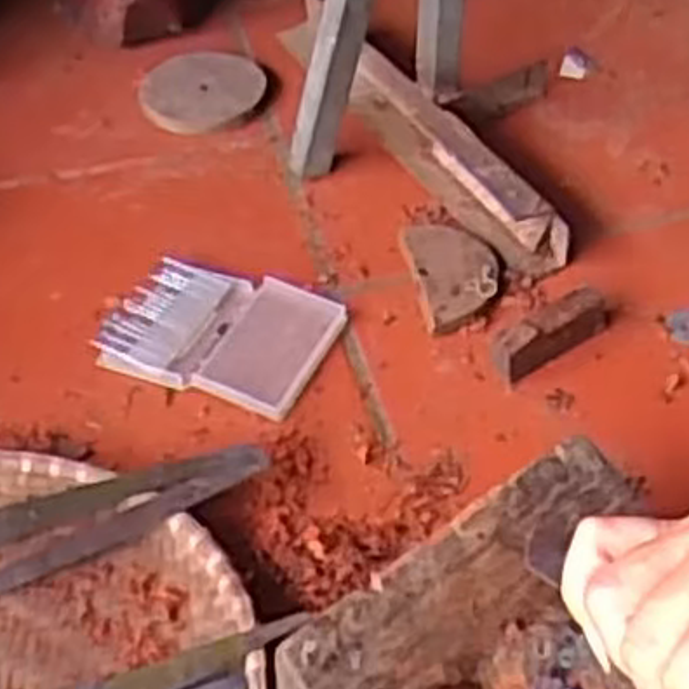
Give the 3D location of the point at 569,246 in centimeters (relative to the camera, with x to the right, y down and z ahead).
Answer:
(15.4, -6.7, 80.9)

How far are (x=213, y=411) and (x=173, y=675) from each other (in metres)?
0.187

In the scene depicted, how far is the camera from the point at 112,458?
0.723 meters

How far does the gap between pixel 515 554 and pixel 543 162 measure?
39.2cm

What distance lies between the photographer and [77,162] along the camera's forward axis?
0.939 m

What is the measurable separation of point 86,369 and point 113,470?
0.095 m

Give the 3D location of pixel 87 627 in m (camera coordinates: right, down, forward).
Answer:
(-0.129, 0.143, 0.644)

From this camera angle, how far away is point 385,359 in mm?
772

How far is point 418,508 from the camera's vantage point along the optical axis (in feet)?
2.245

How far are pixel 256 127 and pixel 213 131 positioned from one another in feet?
0.111

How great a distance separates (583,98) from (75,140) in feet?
1.318

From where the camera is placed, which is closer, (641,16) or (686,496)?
(686,496)

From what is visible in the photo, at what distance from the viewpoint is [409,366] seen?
768mm

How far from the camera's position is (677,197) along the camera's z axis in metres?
0.853

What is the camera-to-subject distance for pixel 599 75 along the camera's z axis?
0.973m

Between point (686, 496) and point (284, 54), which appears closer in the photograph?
point (686, 496)

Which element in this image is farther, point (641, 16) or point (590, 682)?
point (641, 16)

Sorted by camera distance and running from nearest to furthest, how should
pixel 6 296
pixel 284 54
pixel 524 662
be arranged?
pixel 524 662
pixel 6 296
pixel 284 54

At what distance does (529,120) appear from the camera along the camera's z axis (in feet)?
3.039

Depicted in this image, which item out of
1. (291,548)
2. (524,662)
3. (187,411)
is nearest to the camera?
(524,662)

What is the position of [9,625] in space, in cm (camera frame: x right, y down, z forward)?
(-16.8, 14.2, 64.6)

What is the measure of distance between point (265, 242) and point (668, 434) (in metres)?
0.318

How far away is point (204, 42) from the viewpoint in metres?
1.030
